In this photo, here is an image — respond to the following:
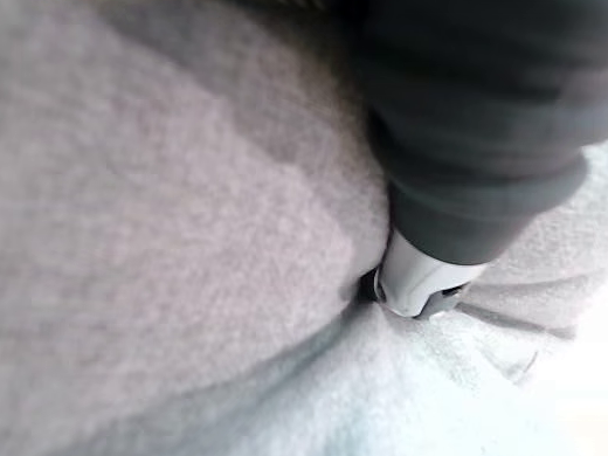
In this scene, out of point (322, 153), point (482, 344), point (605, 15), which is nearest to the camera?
point (605, 15)

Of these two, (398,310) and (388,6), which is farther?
(398,310)

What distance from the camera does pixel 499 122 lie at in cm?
5.7

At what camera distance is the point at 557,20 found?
1.46 inches

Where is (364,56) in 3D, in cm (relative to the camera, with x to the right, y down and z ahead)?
(1.2, -3.3, 6.8)

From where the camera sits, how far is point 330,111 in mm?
61

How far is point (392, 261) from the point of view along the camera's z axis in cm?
7.2

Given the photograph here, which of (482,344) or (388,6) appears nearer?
(388,6)

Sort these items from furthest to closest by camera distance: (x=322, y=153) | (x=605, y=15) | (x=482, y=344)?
(x=482, y=344)
(x=322, y=153)
(x=605, y=15)

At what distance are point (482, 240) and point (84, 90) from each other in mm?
63

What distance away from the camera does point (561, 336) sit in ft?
0.35

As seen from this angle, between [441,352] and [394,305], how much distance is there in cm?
2.5

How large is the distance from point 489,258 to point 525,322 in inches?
2.44

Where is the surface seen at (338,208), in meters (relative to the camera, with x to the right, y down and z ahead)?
(0.006, -0.004, 0.065)

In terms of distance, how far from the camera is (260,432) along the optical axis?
5.4cm

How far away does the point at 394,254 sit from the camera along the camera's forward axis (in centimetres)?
7.1

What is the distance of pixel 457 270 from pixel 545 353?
76mm

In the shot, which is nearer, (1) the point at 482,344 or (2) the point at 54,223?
(2) the point at 54,223

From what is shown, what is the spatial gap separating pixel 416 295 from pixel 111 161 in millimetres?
59

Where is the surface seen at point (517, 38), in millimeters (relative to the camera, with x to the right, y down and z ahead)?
(26, -23, 41)

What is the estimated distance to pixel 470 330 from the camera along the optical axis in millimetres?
107

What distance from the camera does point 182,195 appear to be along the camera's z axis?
1.91 inches

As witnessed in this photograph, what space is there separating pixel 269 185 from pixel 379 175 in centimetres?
2.2
